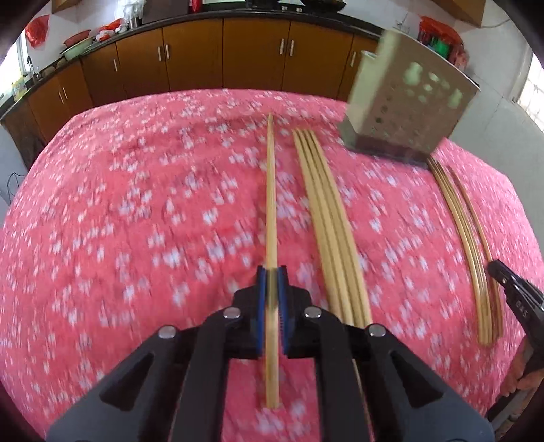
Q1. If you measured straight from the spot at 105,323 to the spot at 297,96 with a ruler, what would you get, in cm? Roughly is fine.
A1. 34 centimetres

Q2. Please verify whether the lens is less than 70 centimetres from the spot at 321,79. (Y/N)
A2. N

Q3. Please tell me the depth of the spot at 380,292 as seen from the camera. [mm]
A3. 127 millimetres

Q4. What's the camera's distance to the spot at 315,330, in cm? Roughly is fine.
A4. 7 centimetres

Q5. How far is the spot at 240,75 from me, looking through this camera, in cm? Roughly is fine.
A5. 107 centimetres

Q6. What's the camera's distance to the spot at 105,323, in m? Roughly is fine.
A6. 0.09 metres

